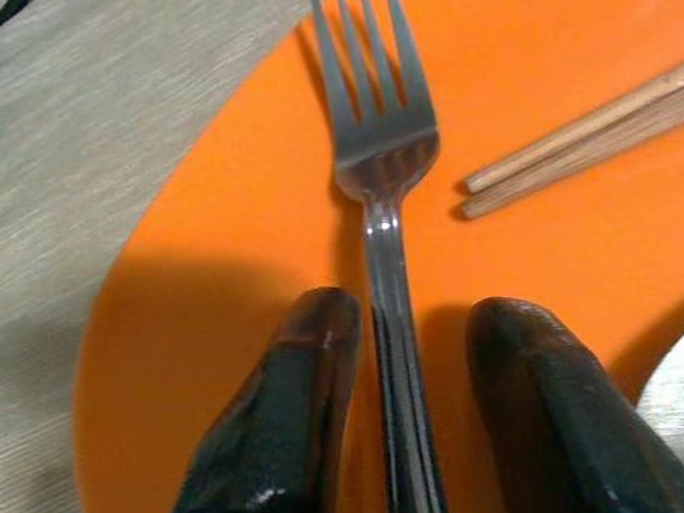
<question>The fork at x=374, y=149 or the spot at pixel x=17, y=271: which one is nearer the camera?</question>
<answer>the fork at x=374, y=149</answer>
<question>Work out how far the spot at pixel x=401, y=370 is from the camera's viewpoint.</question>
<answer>around 4 in</answer>
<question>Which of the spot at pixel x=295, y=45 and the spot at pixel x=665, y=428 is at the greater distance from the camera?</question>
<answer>the spot at pixel x=295, y=45</answer>
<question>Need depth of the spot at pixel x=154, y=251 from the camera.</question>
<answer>around 6 in</answer>
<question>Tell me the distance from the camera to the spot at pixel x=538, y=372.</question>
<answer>around 3 in</answer>
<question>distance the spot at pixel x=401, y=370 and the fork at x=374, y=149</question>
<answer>around 2 in</answer>
